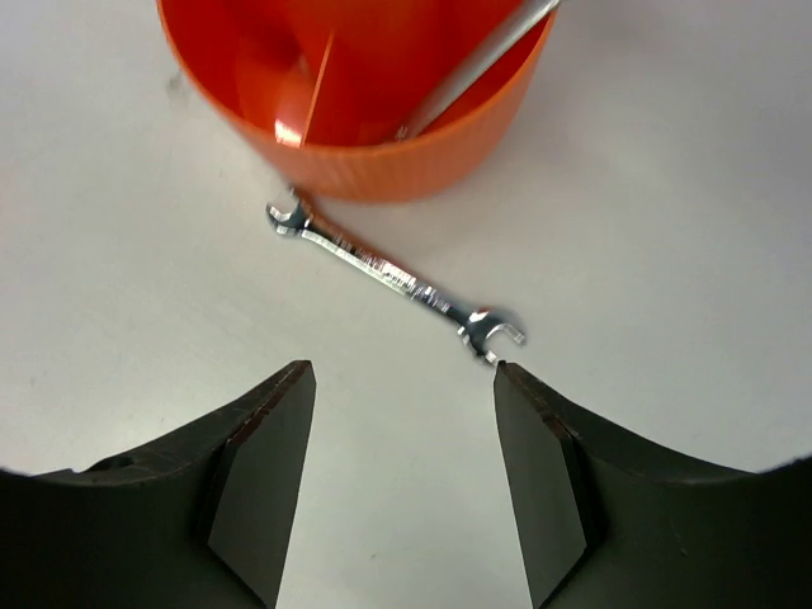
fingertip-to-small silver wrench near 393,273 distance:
4.6in
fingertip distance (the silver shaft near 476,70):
4.6in
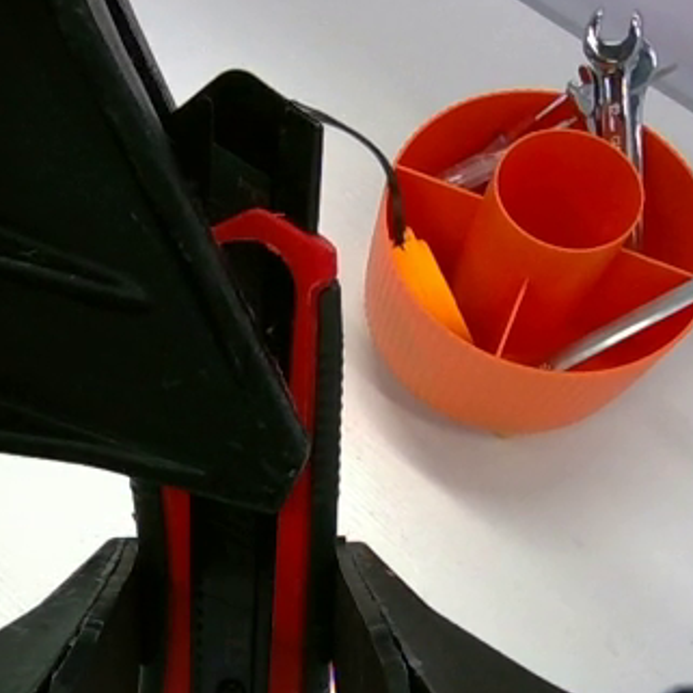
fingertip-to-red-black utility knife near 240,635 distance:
0.6in
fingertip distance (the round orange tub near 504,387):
10.0in
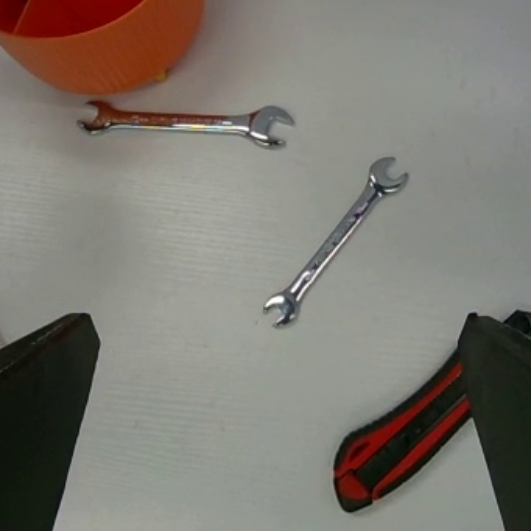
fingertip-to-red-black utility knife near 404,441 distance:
9.5in
